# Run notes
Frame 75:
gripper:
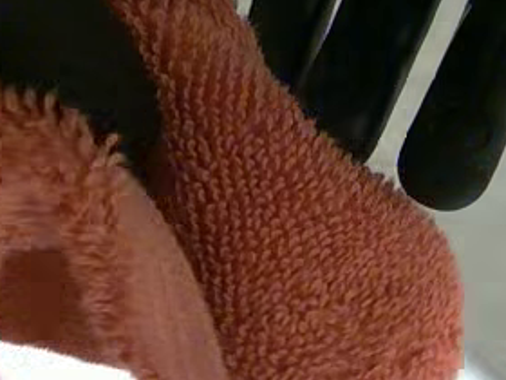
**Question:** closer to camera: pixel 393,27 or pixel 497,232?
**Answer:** Pixel 393,27

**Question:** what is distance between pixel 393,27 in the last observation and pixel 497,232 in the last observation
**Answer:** About 56.7 centimetres

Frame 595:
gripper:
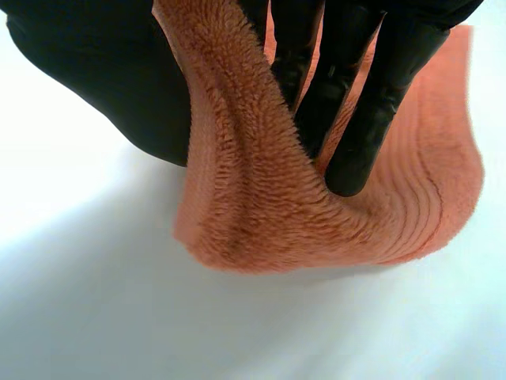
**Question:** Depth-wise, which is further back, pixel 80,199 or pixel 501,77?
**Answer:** Pixel 501,77

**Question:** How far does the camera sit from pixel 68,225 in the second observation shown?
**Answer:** About 21.0 centimetres

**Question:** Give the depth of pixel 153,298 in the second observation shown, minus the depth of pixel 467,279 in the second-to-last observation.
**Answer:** -47.1 centimetres

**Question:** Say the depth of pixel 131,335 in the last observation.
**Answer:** About 19.2 centimetres

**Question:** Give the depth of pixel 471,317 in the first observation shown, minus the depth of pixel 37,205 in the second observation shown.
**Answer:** 45.3 centimetres

